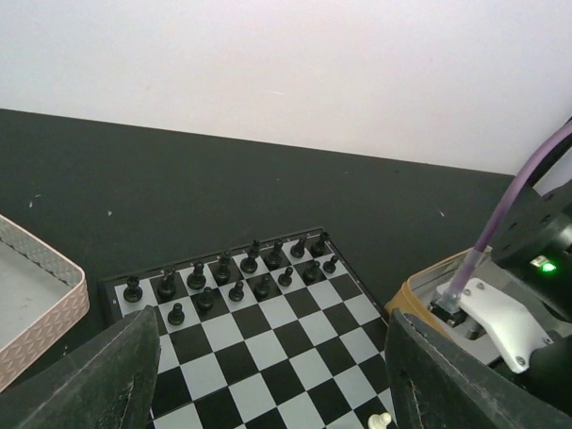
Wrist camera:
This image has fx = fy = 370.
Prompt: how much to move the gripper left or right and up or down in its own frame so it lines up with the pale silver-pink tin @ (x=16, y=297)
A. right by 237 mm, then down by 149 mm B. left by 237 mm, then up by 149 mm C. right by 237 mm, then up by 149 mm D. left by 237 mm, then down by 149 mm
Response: D

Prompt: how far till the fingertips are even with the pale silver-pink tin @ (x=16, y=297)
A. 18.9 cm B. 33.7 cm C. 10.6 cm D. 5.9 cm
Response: A

